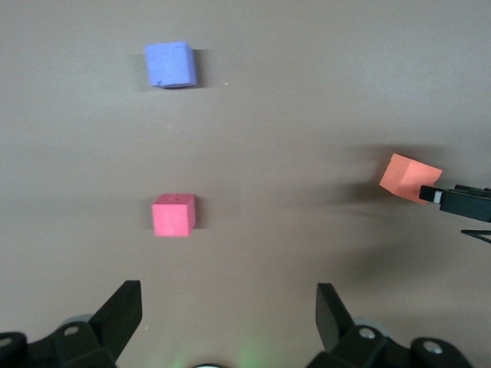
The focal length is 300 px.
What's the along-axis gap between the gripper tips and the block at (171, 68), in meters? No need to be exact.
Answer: The block at (171, 68): 0.30 meters.
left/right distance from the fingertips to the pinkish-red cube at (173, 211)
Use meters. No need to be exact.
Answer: My estimate is 0.12 meters to the left.
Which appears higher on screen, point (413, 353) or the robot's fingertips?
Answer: The robot's fingertips are higher in the frame.
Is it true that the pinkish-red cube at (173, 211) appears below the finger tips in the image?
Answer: No.
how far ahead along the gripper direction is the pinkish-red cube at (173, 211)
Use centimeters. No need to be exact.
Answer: Roughly 34 centimeters ahead of the tips.
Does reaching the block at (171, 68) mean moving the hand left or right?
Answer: For the block at (171, 68), it's left.
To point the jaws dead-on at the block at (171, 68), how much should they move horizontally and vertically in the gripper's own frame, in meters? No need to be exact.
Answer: Move the gripper 0.11 meters to the left and 0.22 meters up.
